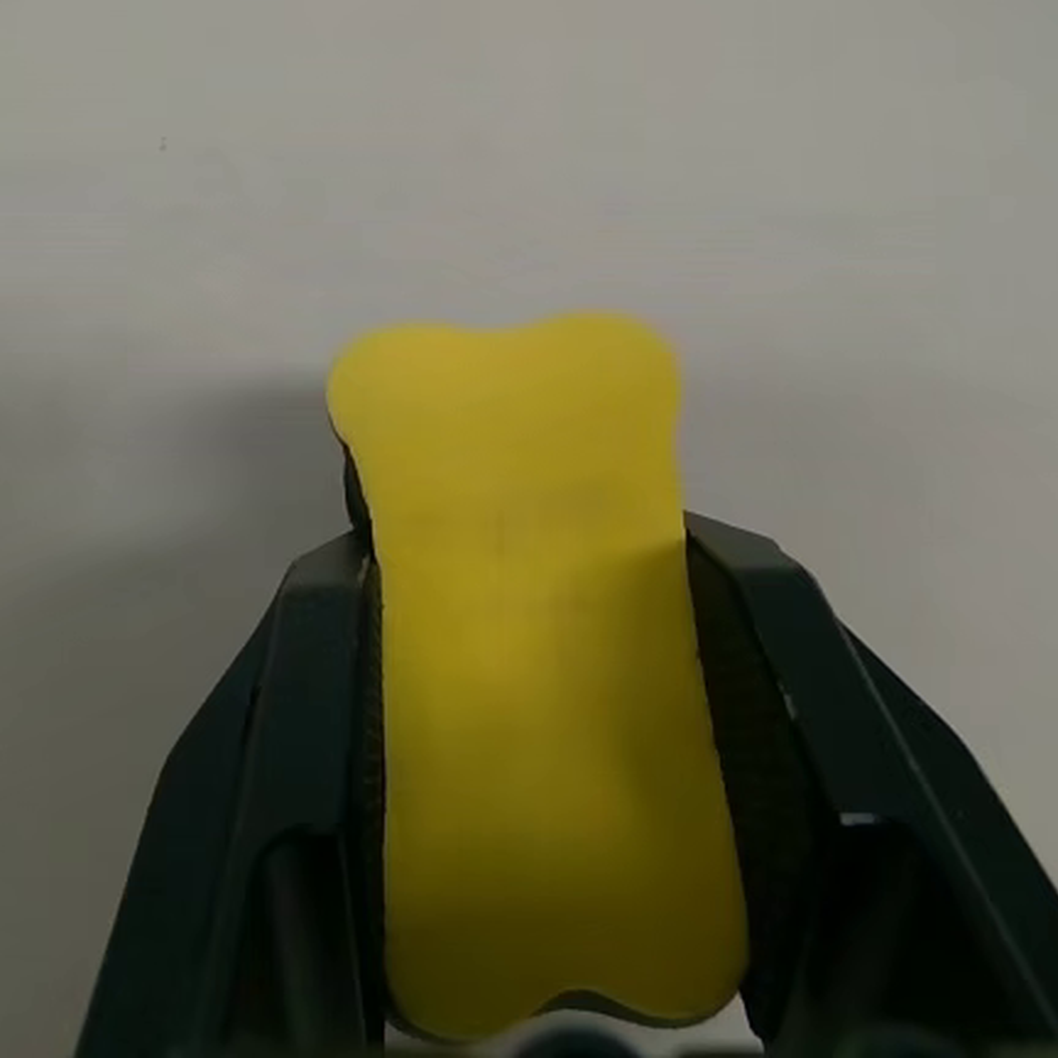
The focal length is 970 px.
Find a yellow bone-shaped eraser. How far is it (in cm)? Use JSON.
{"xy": [540, 667], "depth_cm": 8.1}
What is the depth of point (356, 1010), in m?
0.064
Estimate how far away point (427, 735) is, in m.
0.079
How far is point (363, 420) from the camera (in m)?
0.097
